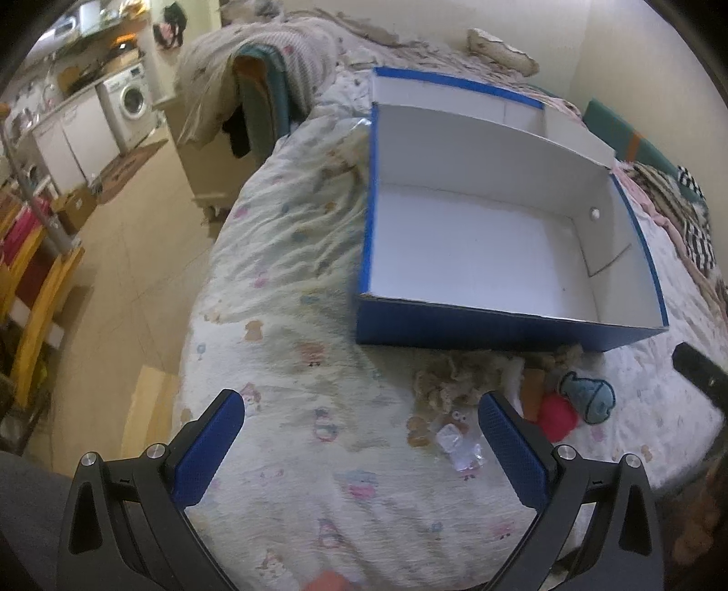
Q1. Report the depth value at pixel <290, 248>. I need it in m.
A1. Maybe 0.313 meters.

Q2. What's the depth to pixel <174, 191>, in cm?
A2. Close to 115.7 centimeters.

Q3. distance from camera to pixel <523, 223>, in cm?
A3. Roughly 33.2 centimeters from the viewpoint.

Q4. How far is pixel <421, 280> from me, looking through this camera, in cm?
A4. Maybe 29.5 centimeters.

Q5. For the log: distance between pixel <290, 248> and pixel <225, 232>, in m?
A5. Best guess: 0.101 meters.

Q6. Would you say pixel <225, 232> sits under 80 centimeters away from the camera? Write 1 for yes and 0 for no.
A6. 1

